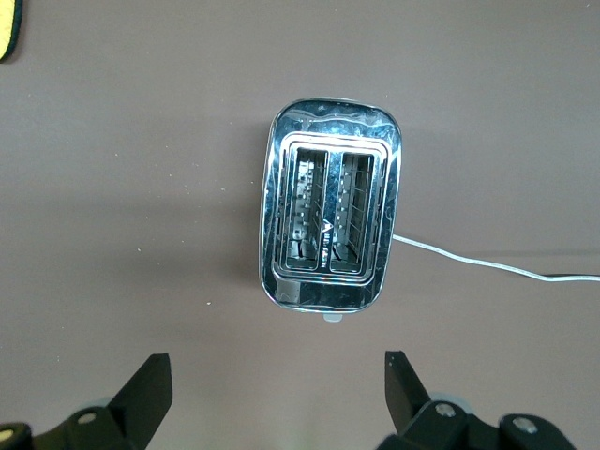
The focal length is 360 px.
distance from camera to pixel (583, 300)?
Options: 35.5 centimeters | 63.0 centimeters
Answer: 63.0 centimeters
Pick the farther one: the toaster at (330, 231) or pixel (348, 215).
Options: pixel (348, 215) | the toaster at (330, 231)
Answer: pixel (348, 215)
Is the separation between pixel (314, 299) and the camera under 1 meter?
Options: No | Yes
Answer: Yes
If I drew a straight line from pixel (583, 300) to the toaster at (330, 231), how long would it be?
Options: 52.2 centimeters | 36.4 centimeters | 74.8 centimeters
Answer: 52.2 centimeters
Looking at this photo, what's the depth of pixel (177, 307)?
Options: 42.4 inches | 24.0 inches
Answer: 24.0 inches
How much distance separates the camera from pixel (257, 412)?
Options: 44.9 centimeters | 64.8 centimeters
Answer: 64.8 centimeters
